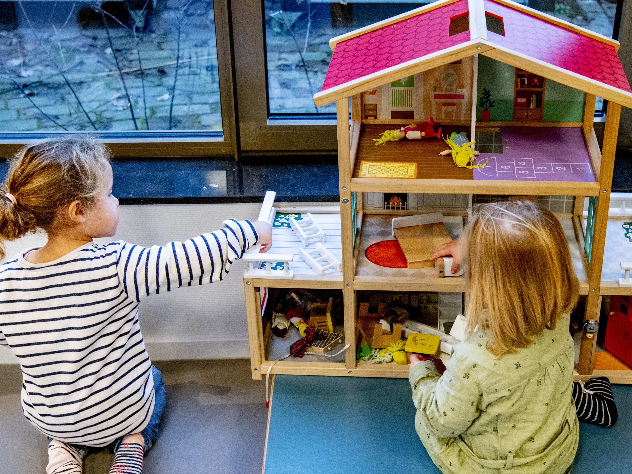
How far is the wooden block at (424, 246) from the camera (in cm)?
153.8
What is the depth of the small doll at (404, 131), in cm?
148.1
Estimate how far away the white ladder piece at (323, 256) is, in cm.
153.4
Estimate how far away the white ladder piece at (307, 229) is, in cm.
164.7
